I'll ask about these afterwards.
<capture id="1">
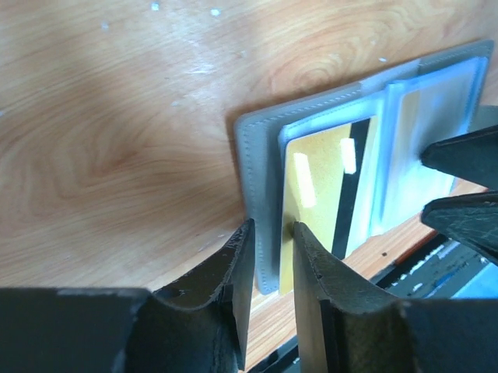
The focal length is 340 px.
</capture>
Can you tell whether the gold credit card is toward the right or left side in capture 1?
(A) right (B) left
A

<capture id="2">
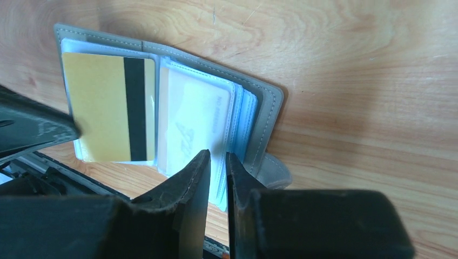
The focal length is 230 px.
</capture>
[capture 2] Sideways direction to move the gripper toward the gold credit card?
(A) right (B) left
B

